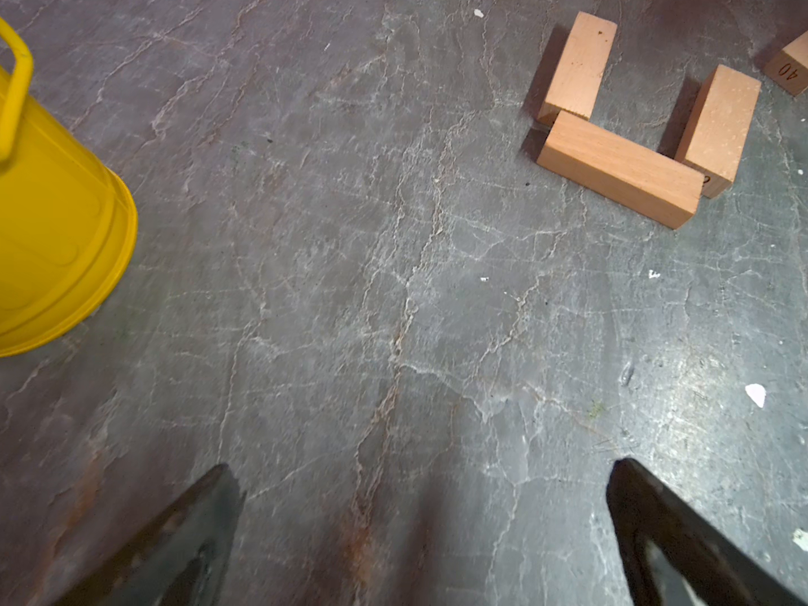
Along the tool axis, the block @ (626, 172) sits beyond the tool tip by 12.3 cm.
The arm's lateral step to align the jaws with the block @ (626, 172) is 9.9 cm to the right.
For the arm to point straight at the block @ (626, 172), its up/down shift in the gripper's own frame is 4.1 cm up.
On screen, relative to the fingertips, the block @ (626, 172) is higher.
